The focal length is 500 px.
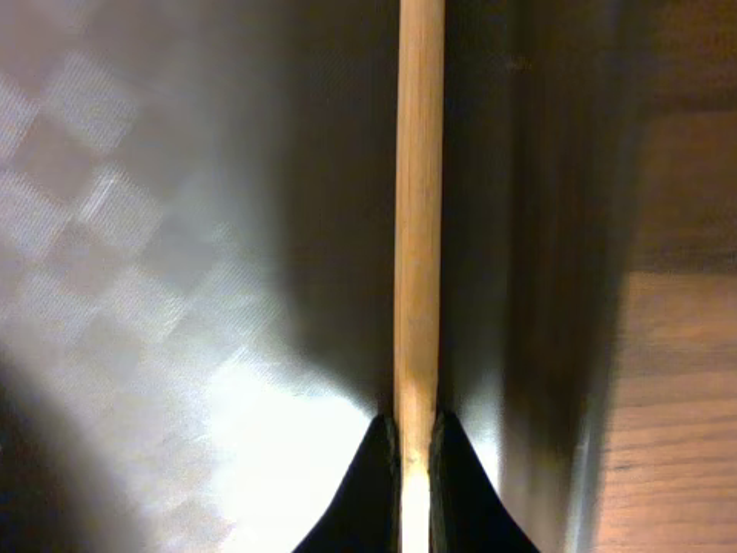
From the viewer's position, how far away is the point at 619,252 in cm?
8.4

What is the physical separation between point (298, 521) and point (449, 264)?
6.7 cm

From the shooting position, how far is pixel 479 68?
7.6cm

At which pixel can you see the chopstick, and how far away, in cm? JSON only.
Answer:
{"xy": [419, 200], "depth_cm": 8.2}

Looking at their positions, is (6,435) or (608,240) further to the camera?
(6,435)

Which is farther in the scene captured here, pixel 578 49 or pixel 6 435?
pixel 6 435

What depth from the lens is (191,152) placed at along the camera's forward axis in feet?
0.274

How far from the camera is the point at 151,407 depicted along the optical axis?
10.3 centimetres

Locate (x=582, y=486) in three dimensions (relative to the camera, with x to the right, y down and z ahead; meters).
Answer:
(0.046, 0.045, 0.103)

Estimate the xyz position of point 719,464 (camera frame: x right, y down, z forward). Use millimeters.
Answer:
(73, 39, 98)

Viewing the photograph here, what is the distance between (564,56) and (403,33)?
0.025m

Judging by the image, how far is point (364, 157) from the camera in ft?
0.266

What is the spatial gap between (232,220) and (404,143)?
32 millimetres

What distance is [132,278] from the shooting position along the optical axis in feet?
0.305

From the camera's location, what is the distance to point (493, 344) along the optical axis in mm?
92

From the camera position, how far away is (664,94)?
74 millimetres
